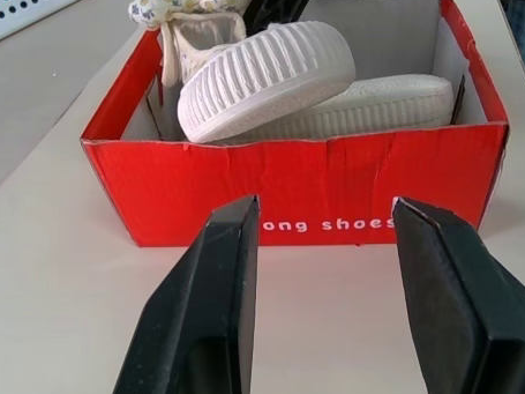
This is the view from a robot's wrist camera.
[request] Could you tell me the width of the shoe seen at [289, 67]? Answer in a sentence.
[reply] Width-wise, the shoe seen at [289, 67] comes in at 3.5 cm.
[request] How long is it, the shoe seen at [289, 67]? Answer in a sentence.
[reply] Lengthwise, the shoe seen at [289, 67] comes in at around 7.8 cm.
